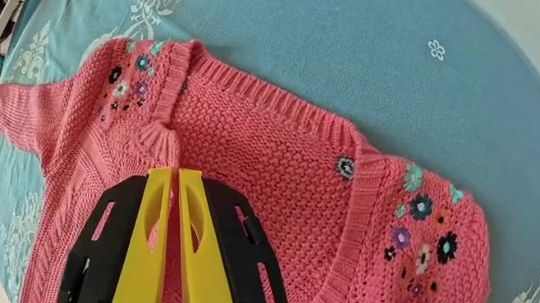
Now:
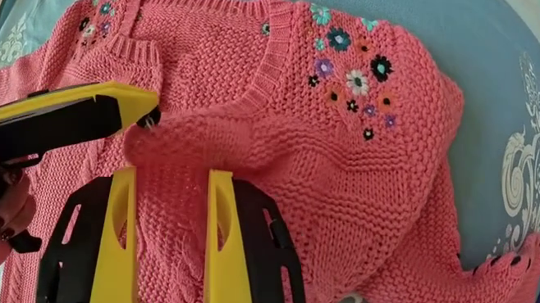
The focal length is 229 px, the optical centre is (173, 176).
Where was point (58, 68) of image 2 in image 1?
[82, 124]
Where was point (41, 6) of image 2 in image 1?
[66, 19]
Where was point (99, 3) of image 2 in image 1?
[135, 52]
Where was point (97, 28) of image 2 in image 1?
[130, 88]
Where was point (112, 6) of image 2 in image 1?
[151, 63]
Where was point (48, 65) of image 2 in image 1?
[72, 118]
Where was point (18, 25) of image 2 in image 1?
[40, 35]
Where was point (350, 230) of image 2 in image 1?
out of view
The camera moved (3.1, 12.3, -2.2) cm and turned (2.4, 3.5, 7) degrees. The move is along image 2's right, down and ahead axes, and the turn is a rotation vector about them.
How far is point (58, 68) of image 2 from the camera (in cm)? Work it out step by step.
Match in image 1: (82, 124)
Lens distortion: too large to triangulate
Depth ≈ 30.0 cm
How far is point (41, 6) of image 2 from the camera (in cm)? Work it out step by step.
Match in image 1: (66, 19)
Lens distortion: too large to triangulate
Depth ≈ 39.2 cm
